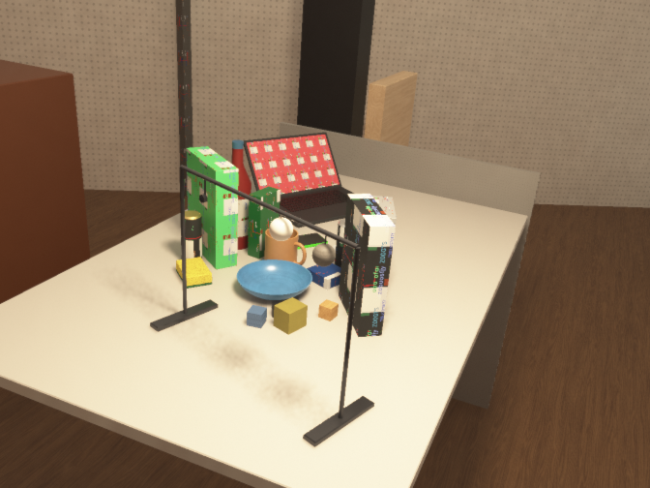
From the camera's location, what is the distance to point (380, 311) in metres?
1.395

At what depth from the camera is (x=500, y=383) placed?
270.8 cm

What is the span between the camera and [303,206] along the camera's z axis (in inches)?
81.80

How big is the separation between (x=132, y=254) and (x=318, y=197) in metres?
0.700

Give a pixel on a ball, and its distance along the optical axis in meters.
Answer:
(280, 228), 1.106 meters

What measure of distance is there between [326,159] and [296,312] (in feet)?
3.260

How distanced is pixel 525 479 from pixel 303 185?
1.311 metres

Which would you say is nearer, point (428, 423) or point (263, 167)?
point (428, 423)

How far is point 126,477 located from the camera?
212.4 centimetres

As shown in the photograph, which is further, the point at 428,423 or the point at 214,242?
the point at 214,242

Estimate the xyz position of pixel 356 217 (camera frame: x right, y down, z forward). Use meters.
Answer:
(0.070, -0.059, 1.398)

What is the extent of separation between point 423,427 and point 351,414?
0.135 meters

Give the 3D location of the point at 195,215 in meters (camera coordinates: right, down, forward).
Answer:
(-0.331, -0.073, 1.638)

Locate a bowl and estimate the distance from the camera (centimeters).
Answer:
[274,279], 162.6 centimeters

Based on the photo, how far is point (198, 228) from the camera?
1.646 metres

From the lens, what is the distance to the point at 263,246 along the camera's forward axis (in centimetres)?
173.5

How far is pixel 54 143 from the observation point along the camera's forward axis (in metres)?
2.393

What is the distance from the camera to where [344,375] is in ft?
3.618

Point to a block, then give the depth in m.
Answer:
[328, 310], 1.458 m
